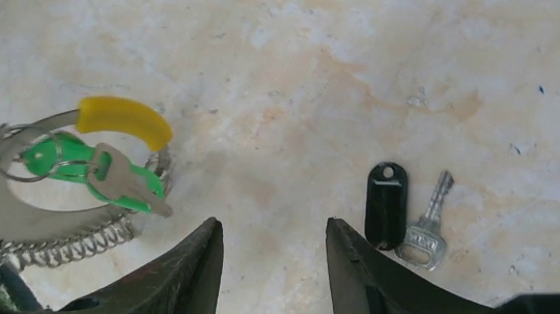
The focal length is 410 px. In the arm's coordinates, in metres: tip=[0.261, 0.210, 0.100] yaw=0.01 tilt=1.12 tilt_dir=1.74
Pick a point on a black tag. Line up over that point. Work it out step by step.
Black tag: pixel (385, 201)
Spot straight below the gripper: (326, 239)
Error right in the image ≈ 0.033 m
Error up in the image ≈ 0.020 m
Image right, in the arm's axes = (cos(yaw), sin(yaw)) = (cos(0.01), sin(0.01)) = (1.000, 0.010)
Image up, in the arm's axes = (-sin(yaw), cos(yaw)) = (-0.010, 1.000)
Move = error right * image right + error up * image up = 0.033 * (1.000, 0.010) + 0.020 * (-0.010, 1.000) = (0.033, 0.020) m
Goal = tip + move = (0.261, 0.210) + (0.033, 0.020) = (0.294, 0.230) m
Distance to move = sqrt(0.033^2 + 0.020^2) = 0.039 m
Lined up already (within 0.02 m)? 0.039 >= 0.02, so no
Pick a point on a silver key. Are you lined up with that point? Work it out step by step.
Silver key: pixel (427, 230)
Spot straight below the gripper: (326, 239)
Error right in the image ≈ 0.055 m
Error up in the image ≈ 0.003 m
Image right, in the arm's axes = (cos(yaw), sin(yaw)) = (cos(0.01), sin(0.01)) = (1.000, 0.010)
Image up, in the arm's axes = (-sin(yaw), cos(yaw)) = (-0.010, 1.000)
Move = error right * image right + error up * image up = 0.055 * (1.000, 0.010) + 0.003 * (-0.010, 1.000) = (0.055, 0.004) m
Goal = tip + move = (0.261, 0.210) + (0.055, 0.004) = (0.316, 0.214) m
Distance to move = sqrt(0.055^2 + 0.004^2) = 0.055 m
Lined up (within 0.02 m)? 0.055 >= 0.02, so no
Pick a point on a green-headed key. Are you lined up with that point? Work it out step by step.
Green-headed key: pixel (80, 164)
Spot straight below the gripper: (326, 239)
Error right in the image ≈ -0.088 m
Error up in the image ≈ 0.028 m
Image right, in the arm's axes = (cos(yaw), sin(yaw)) = (cos(0.01), sin(0.01)) = (1.000, 0.010)
Image up, in the arm's axes = (-sin(yaw), cos(yaw)) = (-0.010, 1.000)
Move = error right * image right + error up * image up = -0.088 * (1.000, 0.010) + 0.028 * (-0.010, 1.000) = (-0.088, 0.027) m
Goal = tip + move = (0.261, 0.210) + (-0.088, 0.027) = (0.173, 0.237) m
Distance to move = sqrt((-0.088)^2 + 0.027^2) = 0.092 m
Lined up (within 0.02 m)? 0.092 >= 0.02, so no
